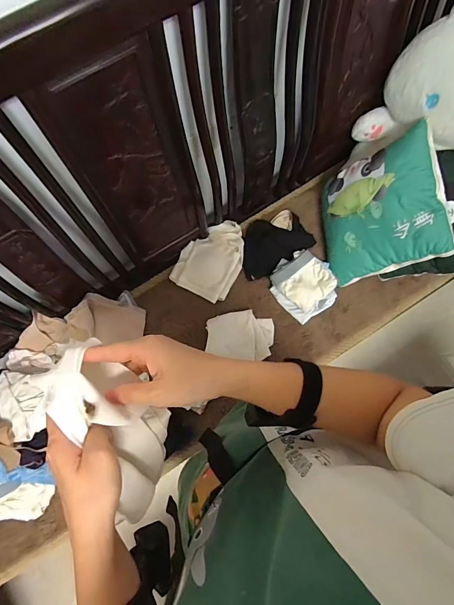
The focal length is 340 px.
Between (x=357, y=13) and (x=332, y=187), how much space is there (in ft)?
1.286

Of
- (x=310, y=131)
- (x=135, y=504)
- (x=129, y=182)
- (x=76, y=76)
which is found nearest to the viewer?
(x=135, y=504)

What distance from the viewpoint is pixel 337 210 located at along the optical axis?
99.8 centimetres

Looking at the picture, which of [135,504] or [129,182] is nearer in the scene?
[135,504]

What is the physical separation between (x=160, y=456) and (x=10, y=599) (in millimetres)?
1177

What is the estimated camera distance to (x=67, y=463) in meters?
0.291

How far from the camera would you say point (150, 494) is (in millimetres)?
345

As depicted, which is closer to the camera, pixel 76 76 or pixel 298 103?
pixel 76 76

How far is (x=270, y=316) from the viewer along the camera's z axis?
40.36 inches

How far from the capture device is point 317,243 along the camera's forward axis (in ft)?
3.588

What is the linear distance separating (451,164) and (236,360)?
93.0 centimetres

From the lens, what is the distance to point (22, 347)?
0.933m

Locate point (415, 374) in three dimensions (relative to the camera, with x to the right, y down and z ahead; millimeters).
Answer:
(824, 319, 1489)

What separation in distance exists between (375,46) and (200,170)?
0.495 meters

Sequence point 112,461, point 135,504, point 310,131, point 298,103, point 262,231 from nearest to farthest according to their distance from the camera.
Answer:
point 112,461
point 135,504
point 298,103
point 310,131
point 262,231

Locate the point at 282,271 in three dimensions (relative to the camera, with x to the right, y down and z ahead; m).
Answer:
(0.160, -0.087, 0.990)

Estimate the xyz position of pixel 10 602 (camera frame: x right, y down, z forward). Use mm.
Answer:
(-680, 942, 1016)

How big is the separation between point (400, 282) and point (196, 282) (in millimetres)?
616

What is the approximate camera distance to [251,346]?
970 mm

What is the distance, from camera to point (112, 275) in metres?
1.003

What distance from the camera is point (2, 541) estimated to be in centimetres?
88.3

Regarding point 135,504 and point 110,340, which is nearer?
point 135,504

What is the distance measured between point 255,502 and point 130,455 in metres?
0.139
